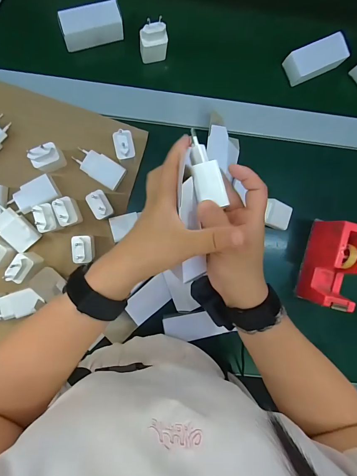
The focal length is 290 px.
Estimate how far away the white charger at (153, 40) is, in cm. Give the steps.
Endpoints: (148, 18), (155, 62)
True span ≈ 6.9 cm
Apparent span = √((155 - 148)² + (62 - 18)²) = 45 px
Distance from the camera = focal length · true span / apparent span = 290 · 6.9 / 45 = 44.5 cm
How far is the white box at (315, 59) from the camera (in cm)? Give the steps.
Endpoints: (284, 71), (347, 45)
True span ≈ 11.1 cm
Apparent span = √((347 - 284)² + (71 - 45)²) = 68 px
Distance from the camera = focal length · true span / apparent span = 290 · 11.1 / 68 = 47.3 cm
